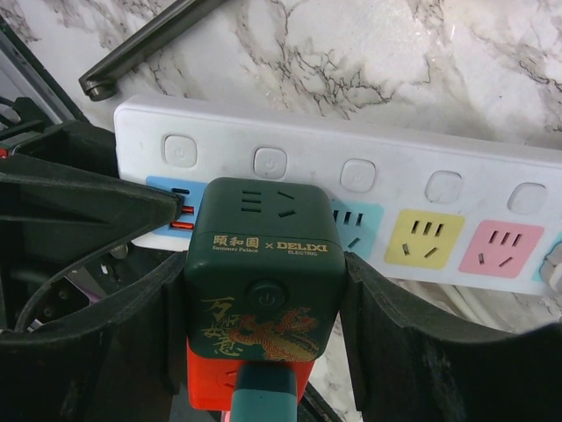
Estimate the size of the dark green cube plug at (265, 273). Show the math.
Actual size ≈ 7.4 cm
Opposite edges: (260, 360), (271, 182)
Size in the image = √((271 − 260)² + (360 − 182)²) = 178 px
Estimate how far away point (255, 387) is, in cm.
13.8
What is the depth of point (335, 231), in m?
0.133
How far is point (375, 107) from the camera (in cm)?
24.5
